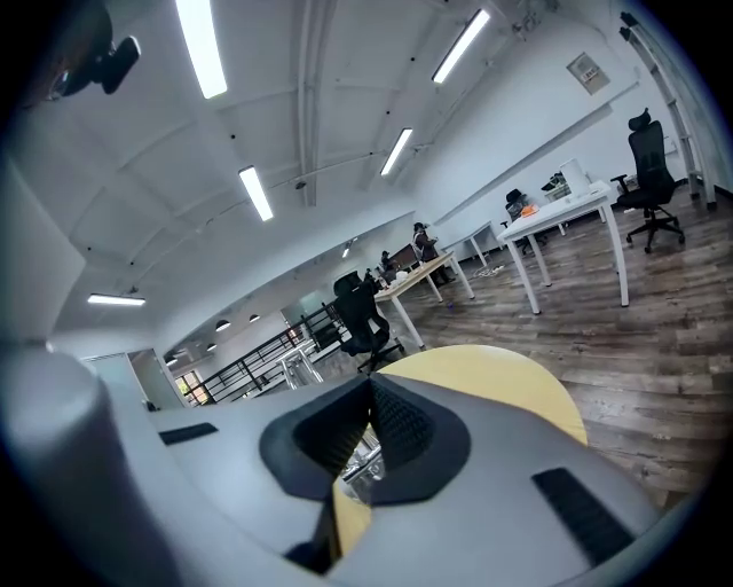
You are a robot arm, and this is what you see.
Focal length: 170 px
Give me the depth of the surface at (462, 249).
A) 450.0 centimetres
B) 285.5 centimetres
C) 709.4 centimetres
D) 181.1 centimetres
A) 450.0 centimetres
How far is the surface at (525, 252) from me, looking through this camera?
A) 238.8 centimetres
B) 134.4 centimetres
A) 238.8 centimetres
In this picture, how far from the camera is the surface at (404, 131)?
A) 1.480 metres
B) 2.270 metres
B) 2.270 metres
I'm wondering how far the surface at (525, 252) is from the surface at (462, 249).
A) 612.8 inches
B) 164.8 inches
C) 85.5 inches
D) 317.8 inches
C) 85.5 inches
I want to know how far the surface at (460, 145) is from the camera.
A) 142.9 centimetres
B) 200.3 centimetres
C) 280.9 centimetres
C) 280.9 centimetres
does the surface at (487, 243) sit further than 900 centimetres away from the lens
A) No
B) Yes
A) No
